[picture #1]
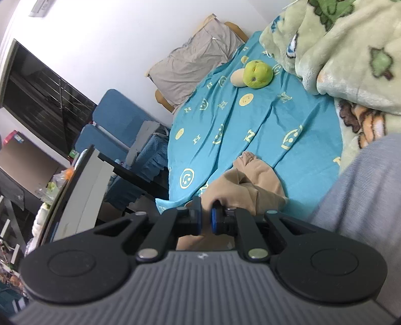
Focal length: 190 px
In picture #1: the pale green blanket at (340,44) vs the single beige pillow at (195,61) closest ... The pale green blanket.
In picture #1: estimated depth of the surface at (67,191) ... 66.4 centimeters.
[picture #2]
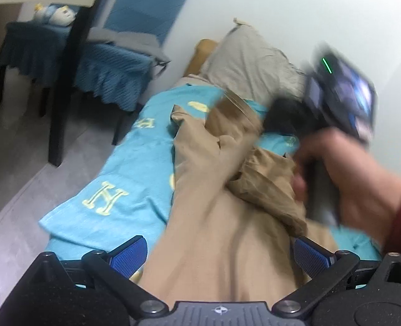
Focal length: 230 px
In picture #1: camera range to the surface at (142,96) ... 146.0 centimeters.
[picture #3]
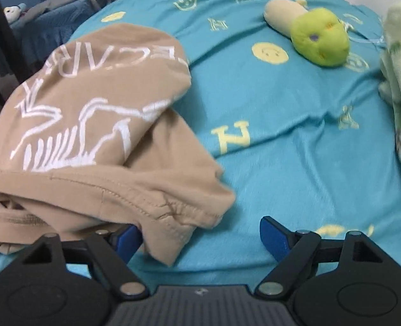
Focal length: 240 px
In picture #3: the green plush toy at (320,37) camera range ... 32.2 centimeters.
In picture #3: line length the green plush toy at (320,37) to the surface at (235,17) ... 19.8 centimeters.
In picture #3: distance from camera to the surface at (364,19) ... 54.7 centimeters.
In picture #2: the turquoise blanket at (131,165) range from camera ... 33.6 centimeters.
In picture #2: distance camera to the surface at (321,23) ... 99.2 centimeters.
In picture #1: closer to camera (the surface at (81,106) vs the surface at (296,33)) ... The surface at (296,33).
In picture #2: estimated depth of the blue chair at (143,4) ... 98.5 centimeters.
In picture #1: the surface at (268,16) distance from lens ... 102.0 centimeters.
